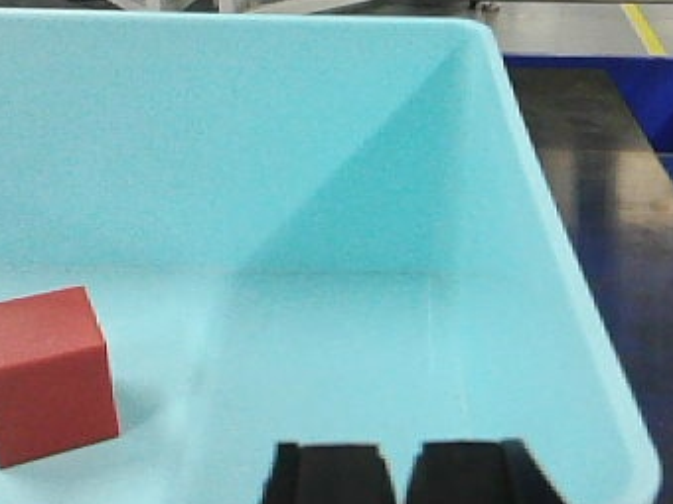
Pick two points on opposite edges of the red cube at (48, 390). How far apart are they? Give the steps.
True size ≈ 4.8 cm
Opposite edges: (27, 296), (63, 452)
Size in the image = sqrt((63 - 27)^2 + (452 - 296)^2) = 160 px
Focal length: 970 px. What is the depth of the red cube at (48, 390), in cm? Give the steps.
Depth = focal length * true size / size in the image = 970 * 4.8 / 160 = 29.1 cm
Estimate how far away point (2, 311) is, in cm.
28.9
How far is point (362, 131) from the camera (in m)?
0.35
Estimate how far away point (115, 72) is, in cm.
34.2
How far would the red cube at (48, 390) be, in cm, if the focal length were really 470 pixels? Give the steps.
Depth = focal length * true size / size in the image = 470 * 4.8 / 160 = 14.1 cm
